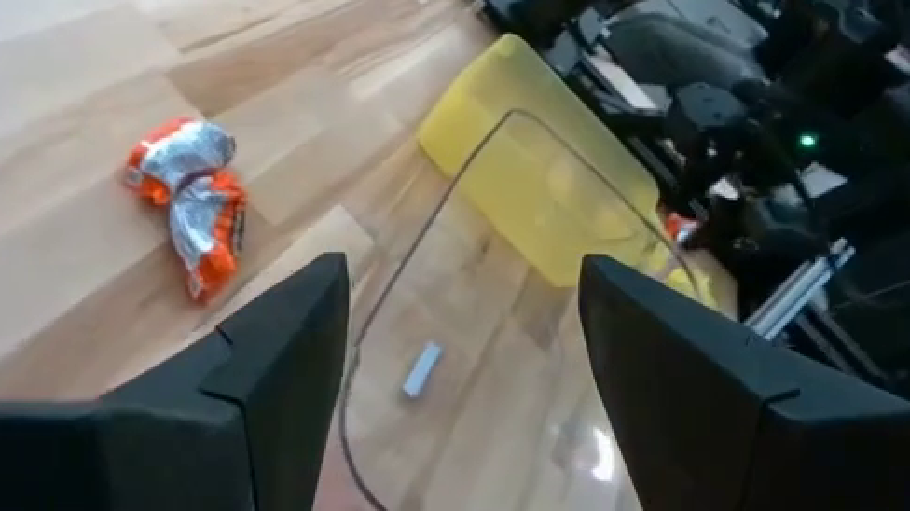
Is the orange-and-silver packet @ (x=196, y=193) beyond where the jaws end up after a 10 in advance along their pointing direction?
Nope.
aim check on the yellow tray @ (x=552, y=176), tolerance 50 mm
Nope.
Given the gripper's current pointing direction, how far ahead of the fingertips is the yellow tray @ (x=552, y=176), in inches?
11.9 in.
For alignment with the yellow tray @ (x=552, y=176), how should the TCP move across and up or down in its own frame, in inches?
Right 3.3 in; down 3.4 in.
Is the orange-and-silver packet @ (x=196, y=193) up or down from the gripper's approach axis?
Down.
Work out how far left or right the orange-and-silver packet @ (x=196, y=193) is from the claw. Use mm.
Left 123 mm.
